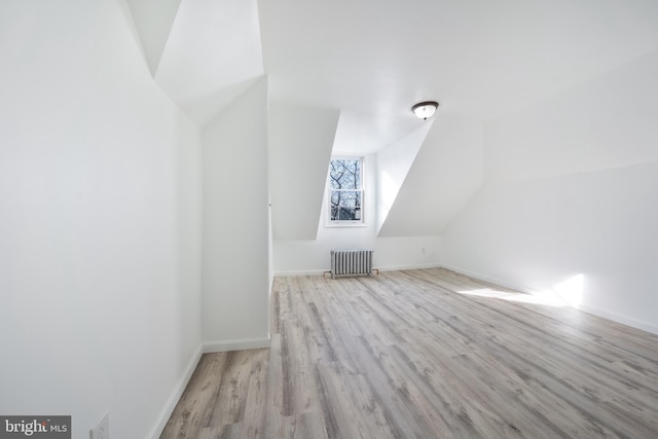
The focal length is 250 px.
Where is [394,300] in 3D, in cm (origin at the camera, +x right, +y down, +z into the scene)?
(92, 115, 351)

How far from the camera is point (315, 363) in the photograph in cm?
203

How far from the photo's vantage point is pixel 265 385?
177 centimetres

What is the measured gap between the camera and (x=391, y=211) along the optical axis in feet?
15.2

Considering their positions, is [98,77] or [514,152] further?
[514,152]

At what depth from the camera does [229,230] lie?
216cm

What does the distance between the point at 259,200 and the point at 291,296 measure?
197 centimetres

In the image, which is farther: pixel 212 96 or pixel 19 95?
pixel 212 96

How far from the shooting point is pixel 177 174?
162 centimetres

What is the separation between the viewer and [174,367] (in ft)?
5.18

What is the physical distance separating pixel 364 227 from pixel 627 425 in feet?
13.1

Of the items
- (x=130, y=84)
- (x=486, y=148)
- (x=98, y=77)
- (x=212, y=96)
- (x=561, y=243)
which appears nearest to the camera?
(x=98, y=77)

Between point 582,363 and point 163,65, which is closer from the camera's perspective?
point 163,65

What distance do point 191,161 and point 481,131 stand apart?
3908 mm

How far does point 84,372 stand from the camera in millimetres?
837

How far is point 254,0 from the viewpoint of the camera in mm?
1446

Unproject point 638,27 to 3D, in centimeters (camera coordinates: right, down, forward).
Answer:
(217, -135, 174)

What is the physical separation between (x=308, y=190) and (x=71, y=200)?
3139 mm

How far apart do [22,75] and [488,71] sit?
294 cm

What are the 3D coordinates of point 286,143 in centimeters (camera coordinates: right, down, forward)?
(-57, -101, 330)

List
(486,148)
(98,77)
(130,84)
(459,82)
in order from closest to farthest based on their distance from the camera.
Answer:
(98,77) < (130,84) < (459,82) < (486,148)

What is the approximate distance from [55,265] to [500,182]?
498cm

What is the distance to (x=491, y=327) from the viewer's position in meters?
2.66
